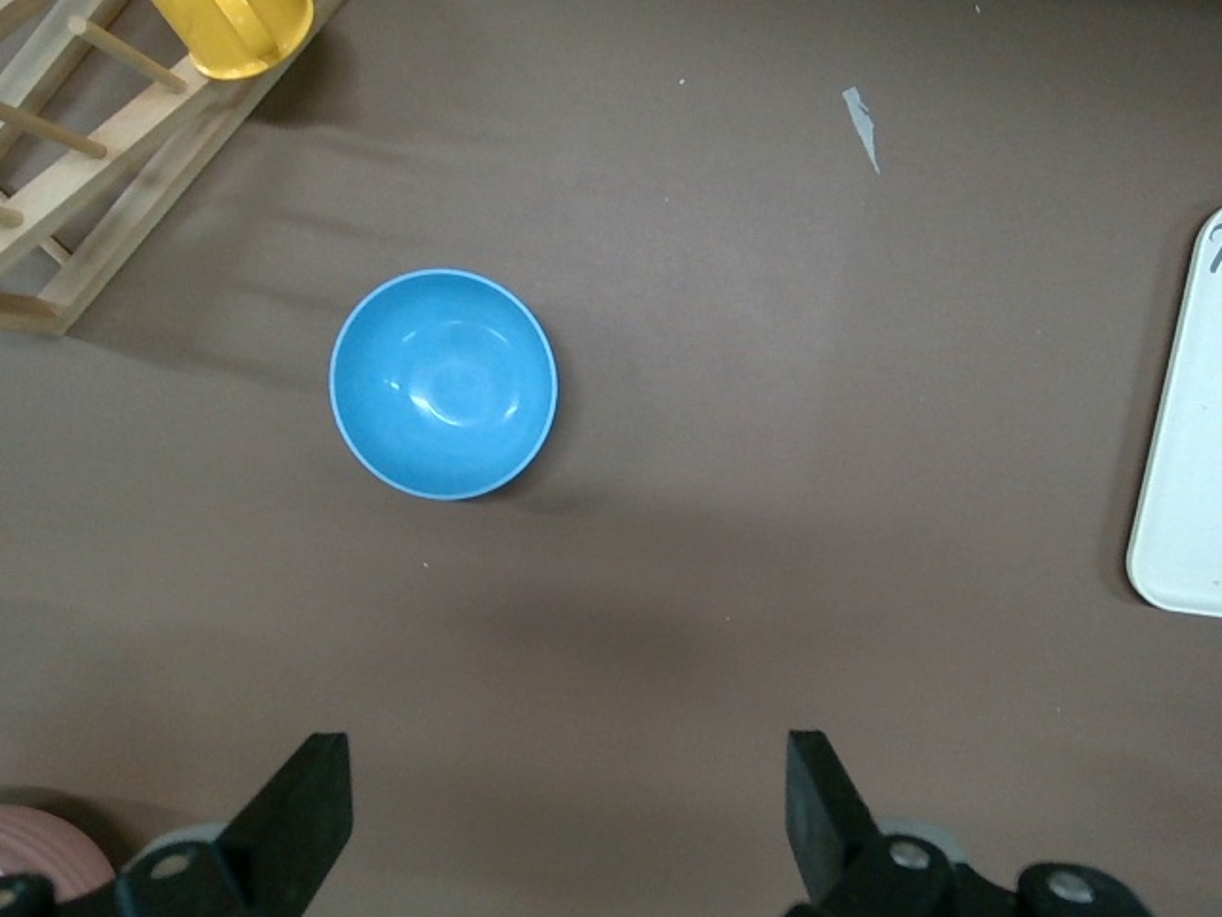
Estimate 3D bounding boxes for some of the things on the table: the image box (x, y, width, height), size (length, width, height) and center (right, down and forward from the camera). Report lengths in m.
1. blue bowl: [330, 269, 228, 232], [0.134, 0.131, 0.047], [-0.100, -0.045, 0.465] m

